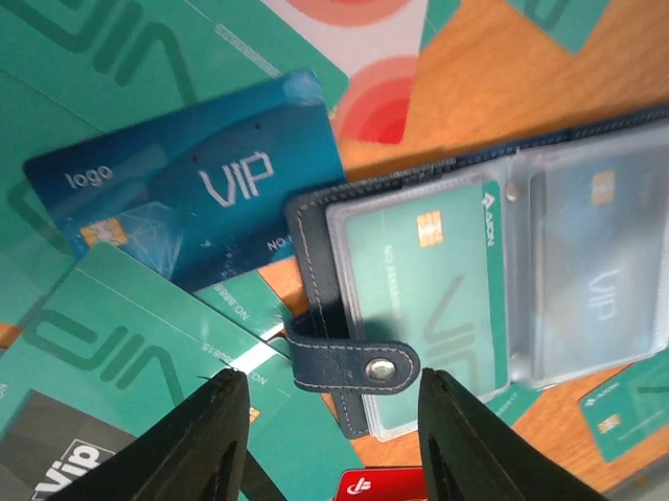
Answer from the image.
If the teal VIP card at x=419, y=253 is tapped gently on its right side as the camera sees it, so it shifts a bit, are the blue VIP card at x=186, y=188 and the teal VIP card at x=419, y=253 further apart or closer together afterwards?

closer together

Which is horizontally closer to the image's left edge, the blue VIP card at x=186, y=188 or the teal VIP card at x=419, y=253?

the blue VIP card

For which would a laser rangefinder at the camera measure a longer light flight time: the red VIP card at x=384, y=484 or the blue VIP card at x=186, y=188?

the red VIP card

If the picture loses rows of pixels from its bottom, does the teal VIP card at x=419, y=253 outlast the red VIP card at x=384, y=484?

yes

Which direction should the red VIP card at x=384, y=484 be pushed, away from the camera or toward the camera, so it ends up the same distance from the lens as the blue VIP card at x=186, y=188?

toward the camera

